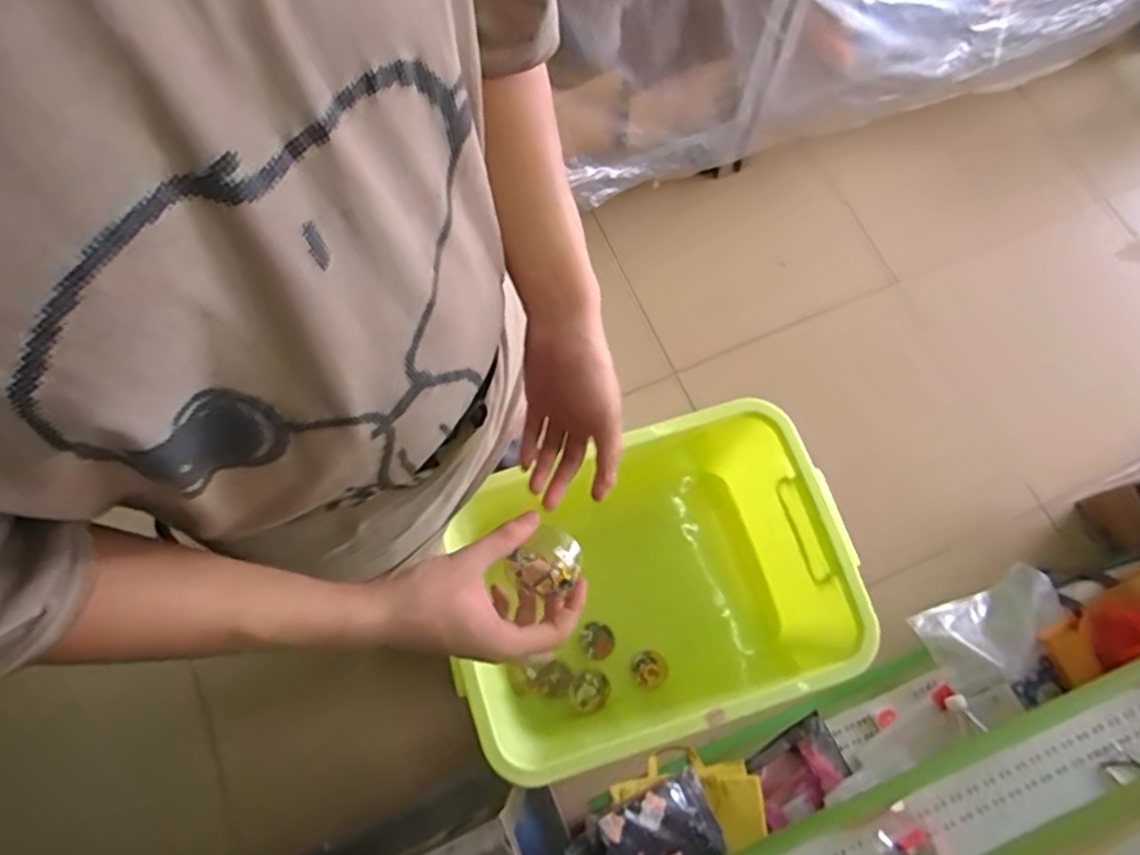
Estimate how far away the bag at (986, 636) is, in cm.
125.3
